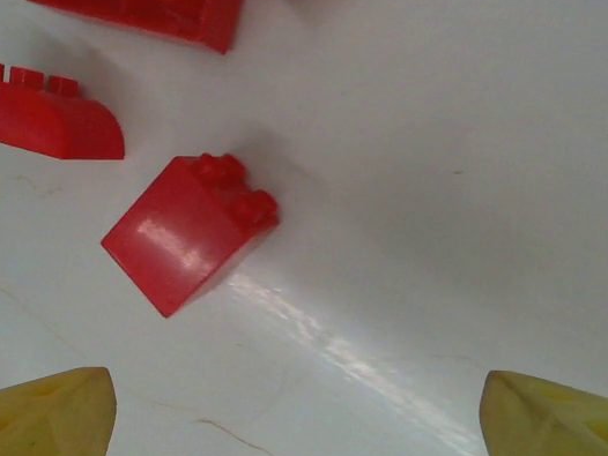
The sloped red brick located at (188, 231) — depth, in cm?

~12.9 centimetres.

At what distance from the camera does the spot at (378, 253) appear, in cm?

~14.8 centimetres.

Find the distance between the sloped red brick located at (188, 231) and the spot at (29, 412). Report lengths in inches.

~2.6 inches.

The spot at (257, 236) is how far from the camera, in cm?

~13.5 centimetres.

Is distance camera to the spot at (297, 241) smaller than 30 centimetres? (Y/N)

Y.

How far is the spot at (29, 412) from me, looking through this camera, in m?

~0.070 metres.

